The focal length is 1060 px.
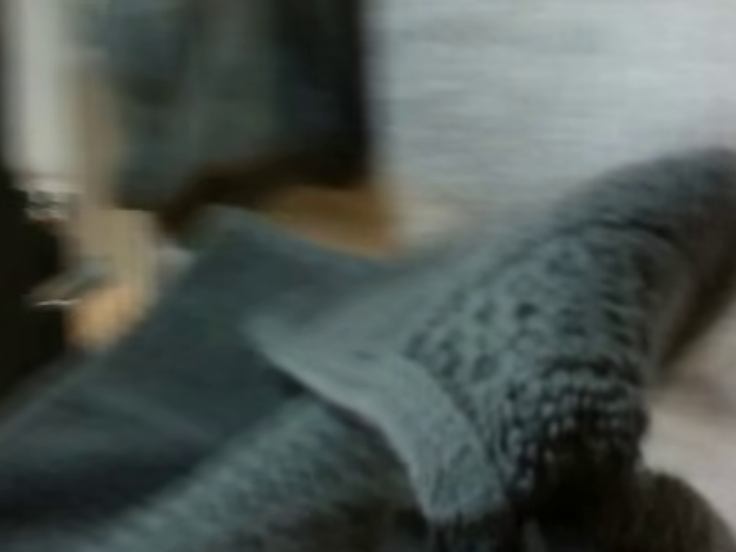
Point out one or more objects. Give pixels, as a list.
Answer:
- towel (563,358)

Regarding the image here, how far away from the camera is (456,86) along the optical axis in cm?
44.5

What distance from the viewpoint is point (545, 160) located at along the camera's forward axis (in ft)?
1.34

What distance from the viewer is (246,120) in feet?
1.58

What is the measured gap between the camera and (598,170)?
391mm

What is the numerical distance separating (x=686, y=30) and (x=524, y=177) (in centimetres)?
8.8

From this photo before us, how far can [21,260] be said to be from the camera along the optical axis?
1.17 metres

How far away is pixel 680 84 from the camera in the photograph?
14.18 inches

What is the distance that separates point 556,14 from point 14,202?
0.88 m

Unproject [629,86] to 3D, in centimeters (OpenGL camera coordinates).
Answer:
(9.2, 6.7, -37.7)

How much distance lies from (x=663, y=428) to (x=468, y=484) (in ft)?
0.94

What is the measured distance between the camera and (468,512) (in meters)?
0.11

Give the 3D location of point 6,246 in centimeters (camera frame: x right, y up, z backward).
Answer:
(-38.0, 3.0, -116.4)

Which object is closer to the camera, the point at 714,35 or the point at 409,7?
the point at 714,35

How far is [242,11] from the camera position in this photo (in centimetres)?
47.7
